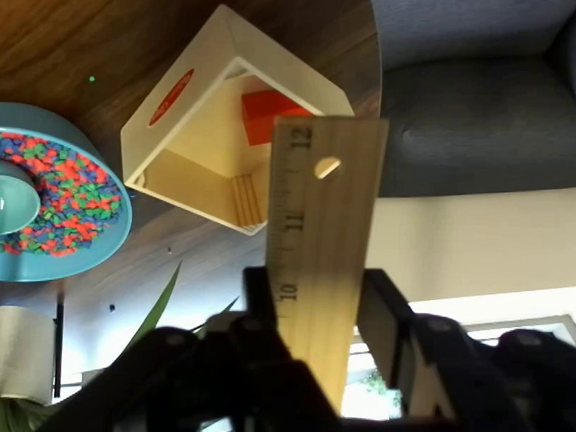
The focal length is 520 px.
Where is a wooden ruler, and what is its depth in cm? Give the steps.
Position in the image: (327, 223)
Edge pixels: (266, 252), (365, 266)
Size in the image = sqrt((365 - 266)**2 + (266 - 252)**2) = 100 px
Actual size ~ 3.0 cm
Distance from the camera = focal length * actual size / size in the image = 520 * 3.0 / 100 = 15.6 cm
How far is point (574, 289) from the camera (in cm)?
127.2
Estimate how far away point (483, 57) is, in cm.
120.3
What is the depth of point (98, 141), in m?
0.432
